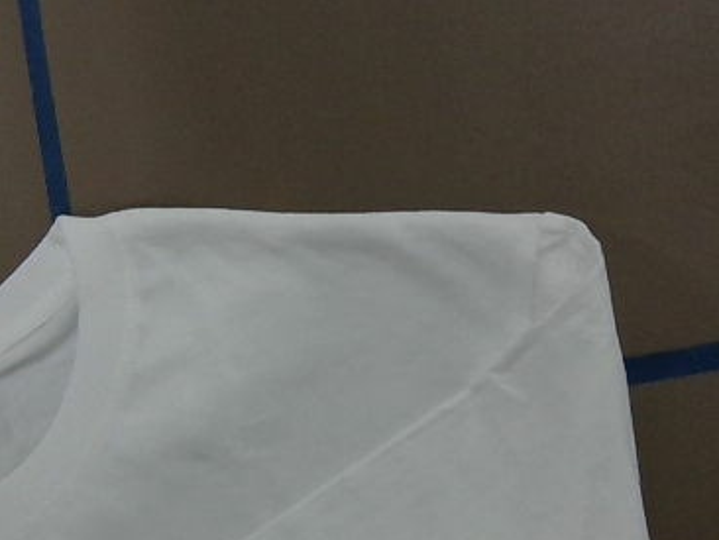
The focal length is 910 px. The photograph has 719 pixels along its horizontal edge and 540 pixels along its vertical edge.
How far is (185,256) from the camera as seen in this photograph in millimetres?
371

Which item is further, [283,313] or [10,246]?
[10,246]

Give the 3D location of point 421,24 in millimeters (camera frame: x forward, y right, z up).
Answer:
(349, 24, 94)

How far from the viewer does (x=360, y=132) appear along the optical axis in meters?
0.354

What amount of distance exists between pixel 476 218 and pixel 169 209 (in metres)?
0.127

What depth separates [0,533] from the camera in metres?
0.389

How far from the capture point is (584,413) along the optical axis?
0.303 metres

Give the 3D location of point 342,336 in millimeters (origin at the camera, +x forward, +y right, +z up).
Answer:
(347, -6, -25)

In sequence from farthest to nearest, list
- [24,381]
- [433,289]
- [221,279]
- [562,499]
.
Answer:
1. [24,381]
2. [221,279]
3. [433,289]
4. [562,499]

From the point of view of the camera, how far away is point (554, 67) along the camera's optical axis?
0.332 m

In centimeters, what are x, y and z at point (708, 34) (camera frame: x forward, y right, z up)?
(31.6, 12.3, 8.3)

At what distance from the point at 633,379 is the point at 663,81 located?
0.107 m

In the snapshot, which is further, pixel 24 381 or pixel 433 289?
pixel 24 381

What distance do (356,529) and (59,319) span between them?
15.3cm

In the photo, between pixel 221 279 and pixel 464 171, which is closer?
pixel 464 171

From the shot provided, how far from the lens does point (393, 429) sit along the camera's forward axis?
33.7cm

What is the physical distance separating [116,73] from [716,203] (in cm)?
24.7

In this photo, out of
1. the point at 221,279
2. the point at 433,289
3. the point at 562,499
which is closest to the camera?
the point at 562,499

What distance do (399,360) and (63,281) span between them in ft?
0.492

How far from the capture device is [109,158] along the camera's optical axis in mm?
389

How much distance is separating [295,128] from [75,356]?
0.132 m

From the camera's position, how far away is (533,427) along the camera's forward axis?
1.028ft

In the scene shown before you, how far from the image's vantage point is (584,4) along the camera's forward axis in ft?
1.084
